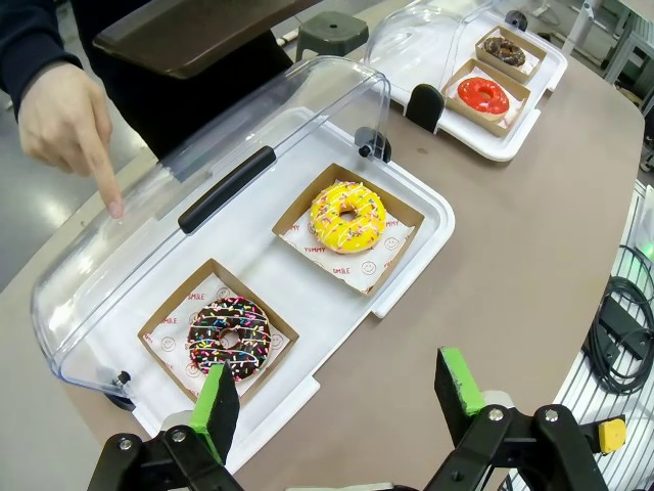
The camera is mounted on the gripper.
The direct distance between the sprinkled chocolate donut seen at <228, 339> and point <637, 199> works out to 0.957 m.
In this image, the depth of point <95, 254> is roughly 0.266 m.
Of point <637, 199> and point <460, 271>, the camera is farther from point <637, 199>.
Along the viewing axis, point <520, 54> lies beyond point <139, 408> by 0.247 m.
